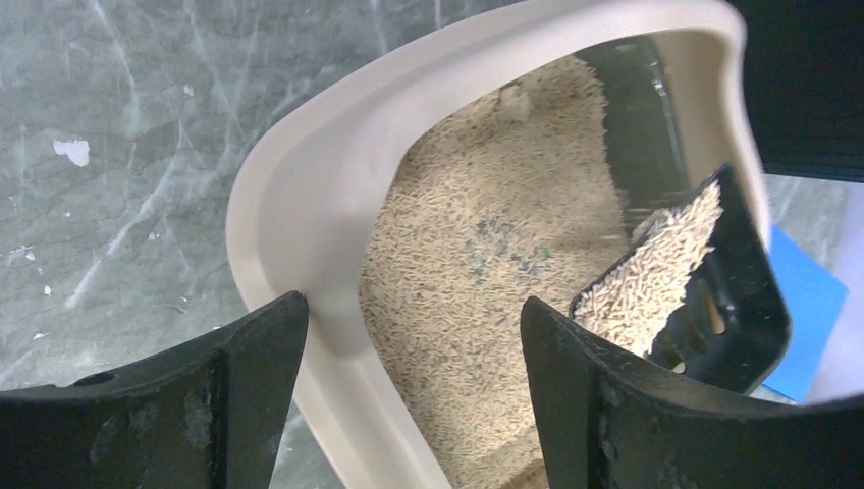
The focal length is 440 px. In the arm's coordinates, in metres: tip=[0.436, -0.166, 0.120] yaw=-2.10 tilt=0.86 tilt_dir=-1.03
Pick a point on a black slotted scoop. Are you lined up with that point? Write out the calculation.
Black slotted scoop: at (721, 341)
Where the gripper would land if lowered straight down: (325, 250)
Error right in the picture ~ 0.171 m
Error up in the picture ~ -0.040 m
Picture right, in the arm's axes = (cos(yaw), sin(yaw)) = (cos(-2.10), sin(-2.10)) = (-0.505, -0.863)
Picture up, in the arm's axes = (-sin(yaw), cos(yaw)) = (0.863, -0.505)
Move = error right * picture right + error up * picture up = 0.171 * (-0.505, -0.863) + (-0.040) * (0.863, -0.505) = (-0.121, -0.127) m
New position = tip + move = (0.436, -0.166) + (-0.121, -0.127) = (0.315, -0.293) m
Distance to move = sqrt((-0.121)**2 + (-0.127)**2) = 0.175 m
Lined up (within 0.02 m)? 0.175 >= 0.02, so no
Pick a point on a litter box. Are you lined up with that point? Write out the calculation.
Litter box: at (661, 48)
Where the gripper would land if lowered straight down: (325, 250)
Error right in the picture ~ 0.166 m
Error up in the picture ~ 0.112 m
Picture right, in the arm's axes = (cos(yaw), sin(yaw)) = (cos(-2.10), sin(-2.10)) = (-0.505, -0.863)
Picture up, in the arm's axes = (-sin(yaw), cos(yaw)) = (0.863, -0.505)
Move = error right * picture right + error up * picture up = 0.166 * (-0.505, -0.863) + 0.112 * (0.863, -0.505) = (0.013, -0.200) m
New position = tip + move = (0.436, -0.166) + (0.013, -0.200) = (0.449, -0.366) m
Distance to move = sqrt(0.013**2 + (-0.200)**2) = 0.200 m
Lined up (within 0.02 m)? 0.200 >= 0.02, so no
